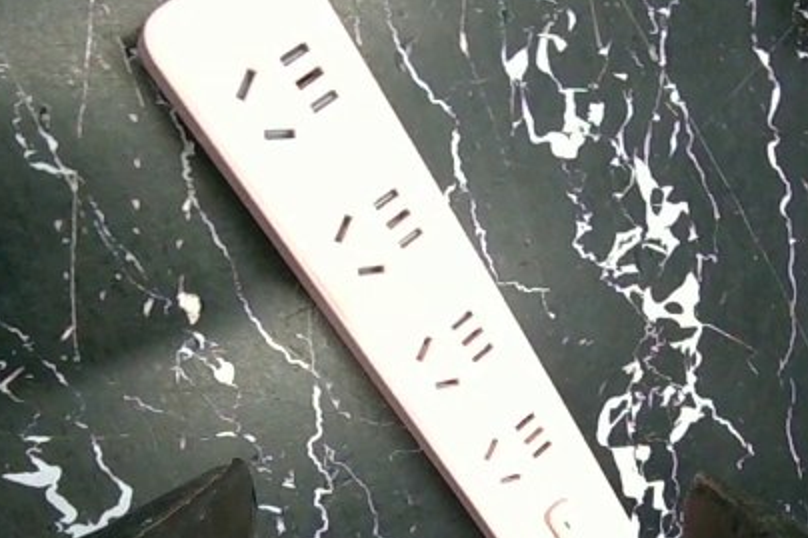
Operator: Suppose a grasp at the current spot misses the socket at 251,53. Seen from the camera, which side of the empty grasp is the socket at 251,53 on, left or right?
Robot: Left
Operator: Facing the lens head-on, would the socket at 251,53 be off to your right or left?
Robot: Right
